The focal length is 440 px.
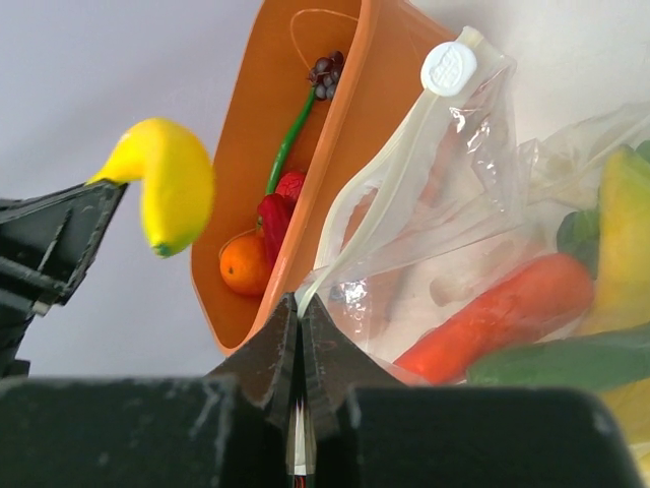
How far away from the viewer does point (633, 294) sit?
0.281m

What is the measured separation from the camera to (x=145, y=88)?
2.371ft

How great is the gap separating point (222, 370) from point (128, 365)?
2.649 ft

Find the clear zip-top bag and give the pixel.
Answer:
(493, 203)

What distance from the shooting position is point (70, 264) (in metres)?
0.293

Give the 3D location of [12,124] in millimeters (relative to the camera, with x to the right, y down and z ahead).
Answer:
(-491, -188, 648)

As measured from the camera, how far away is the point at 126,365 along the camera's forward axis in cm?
77.9

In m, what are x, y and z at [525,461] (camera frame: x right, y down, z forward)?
(0.013, 0.014, 0.029)

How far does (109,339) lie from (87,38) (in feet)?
1.666

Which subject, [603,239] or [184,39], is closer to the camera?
[603,239]

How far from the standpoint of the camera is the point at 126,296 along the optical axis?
75.7 cm

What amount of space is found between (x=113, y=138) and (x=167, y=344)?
1.259 ft

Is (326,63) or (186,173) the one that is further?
(326,63)

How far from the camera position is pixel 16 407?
30mm

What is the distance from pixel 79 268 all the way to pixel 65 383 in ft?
1.000

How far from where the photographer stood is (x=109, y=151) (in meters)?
0.715

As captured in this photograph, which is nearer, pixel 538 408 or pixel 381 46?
pixel 538 408

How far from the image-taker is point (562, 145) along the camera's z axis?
35.0 cm

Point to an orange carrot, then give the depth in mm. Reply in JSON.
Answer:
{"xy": [498, 315], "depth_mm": 270}
